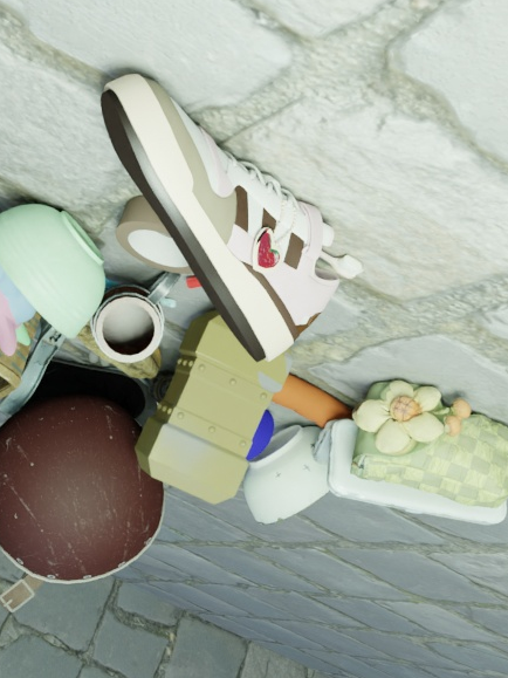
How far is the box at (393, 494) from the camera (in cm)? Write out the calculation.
Edge pixels: (322, 430), (499, 523)
True size across the view ≈ 23.1 cm
Size in pixels = sqrt((499 - 322)^2 + (523 - 430)^2) = 200 px
Focal length ≈ 1070 px
Distance from the camera = focal length * true size / size in pixels = 1070 * 23.1 / 200 = 123.6 cm
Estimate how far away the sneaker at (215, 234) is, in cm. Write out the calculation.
Edge pixels: (101, 95), (332, 296)
True size across the view ≈ 25.2 cm
Size in pixels = sqrt((332 - 101)^2 + (296 - 95)^2) = 306 px
Distance from the camera = focal length * true size / size in pixels = 1070 * 25.2 / 306 = 88.1 cm
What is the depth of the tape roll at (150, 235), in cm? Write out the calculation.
Edge pixels: (132, 197), (185, 275)
True size across the view ≈ 9.0 cm
Size in pixels = sqrt((185 - 132)^2 + (275 - 197)^2) = 94 px
Distance from the camera = focal length * true size / size in pixels = 1070 * 9.0 / 94 = 102.4 cm
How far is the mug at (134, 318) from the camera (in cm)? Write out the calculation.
Edge pixels: (179, 275), (103, 358)
True size across the view ≈ 11.8 cm
Size in pixels = sqrt((179 - 103)^2 + (358 - 275)^2) = 113 px
Distance from the camera = focal length * true size / size in pixels = 1070 * 11.8 / 113 = 111.7 cm
